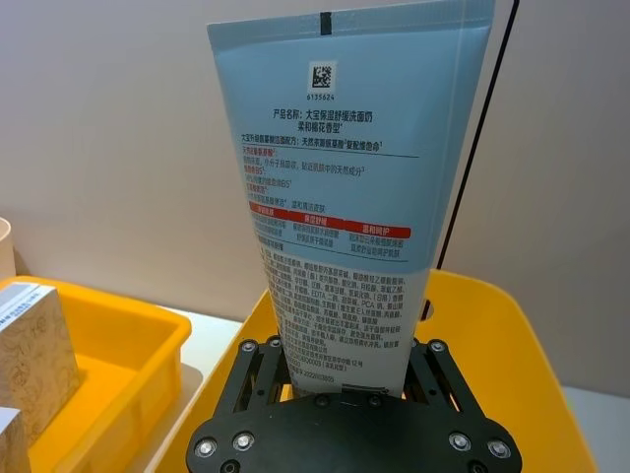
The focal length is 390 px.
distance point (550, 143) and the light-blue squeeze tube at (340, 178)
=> It comes to 29.7 centimeters.
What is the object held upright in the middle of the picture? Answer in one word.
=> Tube
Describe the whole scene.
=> A black gripper holds a light-blue and white squeeze tube covered in Chinese text, with its flat end pointing up. Behind and beside it are yellow-orange plastic bins, and the left one has a patterned box in or in front of it. The background is a plain, pale wall.
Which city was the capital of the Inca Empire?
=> Cusco
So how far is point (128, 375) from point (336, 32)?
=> Estimated: 36.0 centimeters.
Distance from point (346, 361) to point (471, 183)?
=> Somewhere around 26.9 centimeters.
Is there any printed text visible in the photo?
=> Yes, there is.
